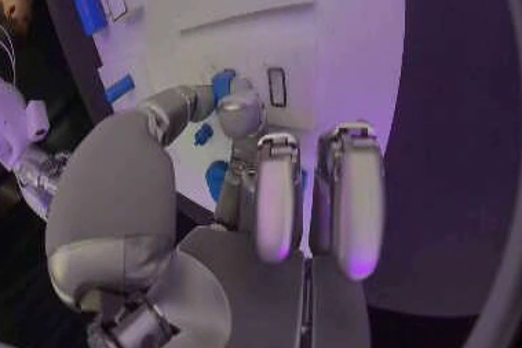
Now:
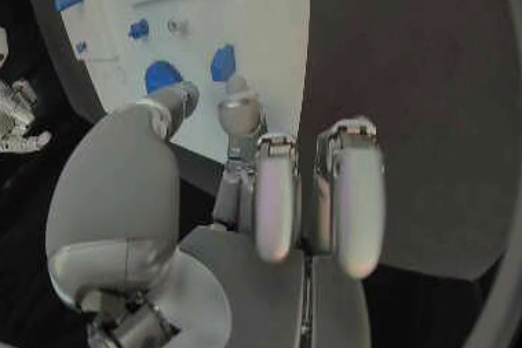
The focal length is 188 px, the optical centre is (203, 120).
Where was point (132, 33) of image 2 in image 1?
[199, 141]
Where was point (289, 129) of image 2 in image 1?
hidden
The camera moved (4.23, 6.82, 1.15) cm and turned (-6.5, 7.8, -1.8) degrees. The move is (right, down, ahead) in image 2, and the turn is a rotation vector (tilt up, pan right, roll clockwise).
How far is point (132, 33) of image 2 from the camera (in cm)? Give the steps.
Match in image 1: (199, 141)
Lens distortion: too large to triangulate
Estimated depth ≈ 17.9 cm
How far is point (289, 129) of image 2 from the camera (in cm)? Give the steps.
Match in image 1: hidden, so can't triangulate
Estimated depth ≈ 16.0 cm
